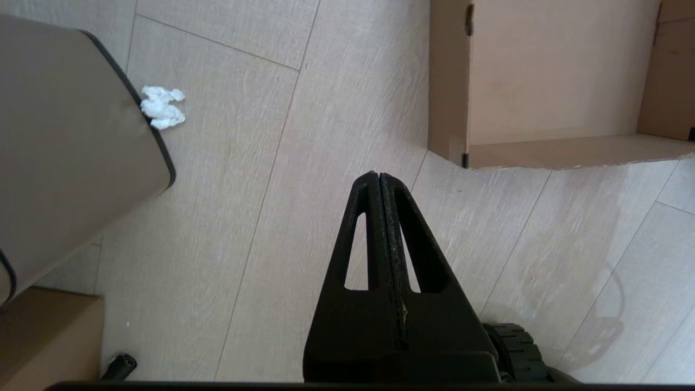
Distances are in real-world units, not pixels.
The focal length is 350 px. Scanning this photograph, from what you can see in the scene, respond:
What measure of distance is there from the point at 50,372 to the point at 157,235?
0.645 ft

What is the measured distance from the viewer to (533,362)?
1.725 feet

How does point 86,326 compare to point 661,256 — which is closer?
point 86,326

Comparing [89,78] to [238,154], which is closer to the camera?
[89,78]

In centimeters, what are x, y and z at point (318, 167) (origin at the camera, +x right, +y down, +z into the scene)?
(-4.1, -4.6, 50.0)

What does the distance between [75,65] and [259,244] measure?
0.302 m

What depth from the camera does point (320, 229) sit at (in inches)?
20.82

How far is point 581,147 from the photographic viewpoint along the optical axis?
0.470 meters

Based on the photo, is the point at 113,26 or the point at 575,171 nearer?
the point at 113,26

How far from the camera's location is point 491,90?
0.485 m

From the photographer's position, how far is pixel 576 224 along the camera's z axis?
0.571 meters

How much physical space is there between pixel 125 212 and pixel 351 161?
0.922 feet

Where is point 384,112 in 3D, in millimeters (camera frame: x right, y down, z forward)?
(50, -121, 485)

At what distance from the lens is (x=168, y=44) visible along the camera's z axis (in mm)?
433

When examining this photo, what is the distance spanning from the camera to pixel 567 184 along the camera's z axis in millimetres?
547

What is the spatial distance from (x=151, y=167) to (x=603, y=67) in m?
0.618

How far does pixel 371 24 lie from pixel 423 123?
14.7 cm

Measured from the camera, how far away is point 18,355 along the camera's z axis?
383 millimetres

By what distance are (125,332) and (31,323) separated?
13.5 cm

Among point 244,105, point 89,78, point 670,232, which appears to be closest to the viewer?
point 89,78

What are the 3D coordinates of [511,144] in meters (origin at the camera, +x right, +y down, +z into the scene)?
(0.233, -0.080, 0.500)

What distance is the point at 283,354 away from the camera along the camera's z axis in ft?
1.930

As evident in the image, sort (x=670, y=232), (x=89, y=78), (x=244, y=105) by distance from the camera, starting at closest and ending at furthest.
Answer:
(x=89, y=78) < (x=244, y=105) < (x=670, y=232)
